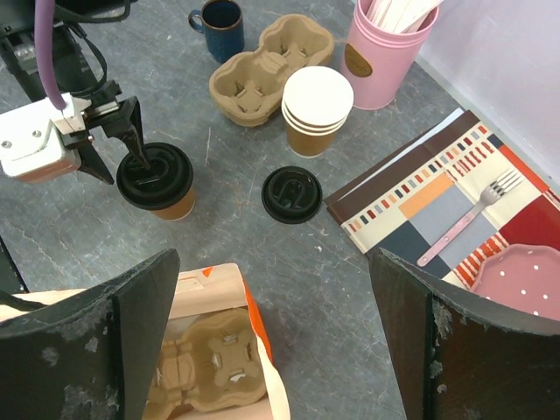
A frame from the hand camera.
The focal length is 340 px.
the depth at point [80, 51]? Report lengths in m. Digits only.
0.290
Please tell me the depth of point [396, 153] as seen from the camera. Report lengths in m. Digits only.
0.539
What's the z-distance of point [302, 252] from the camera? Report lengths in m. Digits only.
0.483
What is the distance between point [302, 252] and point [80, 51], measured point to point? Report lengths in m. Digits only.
0.342
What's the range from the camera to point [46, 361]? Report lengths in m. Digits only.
0.065
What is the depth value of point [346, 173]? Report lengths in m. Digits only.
0.526
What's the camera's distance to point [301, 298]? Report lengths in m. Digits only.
0.462
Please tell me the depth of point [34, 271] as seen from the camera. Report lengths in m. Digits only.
0.461
